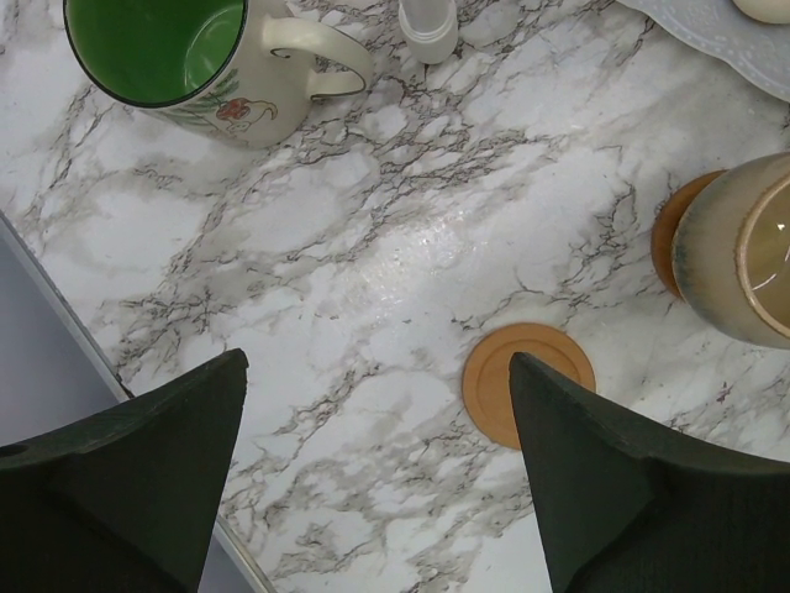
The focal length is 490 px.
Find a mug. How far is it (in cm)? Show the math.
Location: (224, 68)
Endpoints: (87, 73), (372, 73)
Size in pixels = 372 - 87 = 285 px
Real size ≈ 15.0 cm
Depth = focal length · real size / size in pixels = 490 · 15.0 / 285 = 25.8 cm
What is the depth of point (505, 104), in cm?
32.2
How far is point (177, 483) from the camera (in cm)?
10.2
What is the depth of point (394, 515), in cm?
36.5
